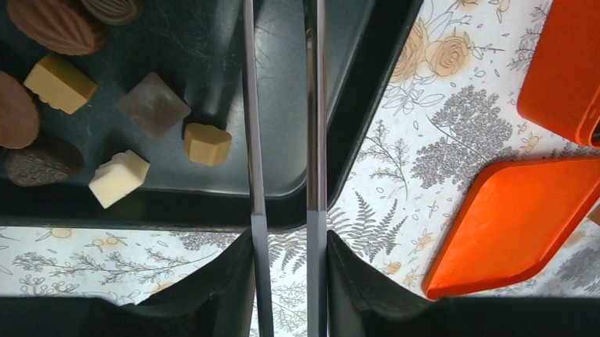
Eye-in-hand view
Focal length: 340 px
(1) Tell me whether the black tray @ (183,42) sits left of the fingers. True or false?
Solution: True
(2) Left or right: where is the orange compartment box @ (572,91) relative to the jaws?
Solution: Right
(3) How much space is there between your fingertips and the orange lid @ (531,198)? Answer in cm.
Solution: 31.4 cm
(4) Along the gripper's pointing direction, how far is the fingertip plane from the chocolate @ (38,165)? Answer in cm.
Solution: 3.8 cm
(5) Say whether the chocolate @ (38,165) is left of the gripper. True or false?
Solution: True
